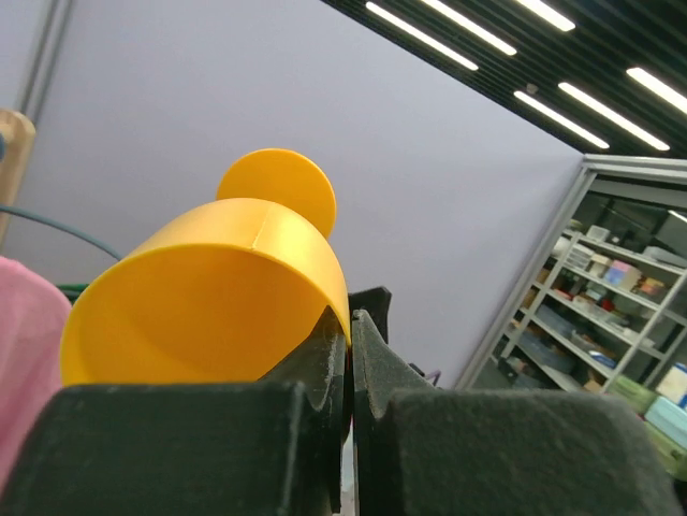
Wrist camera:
- Give me the range from the camera to the spot at pixel column 13, row 298.
- Roughly 39.4cm.
- Find the distance between the spot at pixel column 114, row 59 and the camera.
- Roughly 71.4cm from the viewpoint.
- Can you measure the spot at pixel column 130, row 270 to the spot at pixel column 204, row 101?
- About 71.7cm apart.
- Give the 3D distance separating the spot at pixel column 601, row 349 and the spot at pixel column 258, row 191.
- Just about 474.1cm.
- Let me check the distance from the spot at pixel column 13, row 298 to the spot at pixel column 260, row 497.
- Somewhere around 48.1cm.
- If I'm looking through this camera, how far away is the spot at pixel column 260, row 497?
- It's roughly 3.0cm from the lens.
- what is distance of the spot at pixel column 130, row 270 to the camera
- That's 12.9cm.
- Along the viewing direction, how far away is the spot at pixel column 204, row 101?
- 75.4cm.
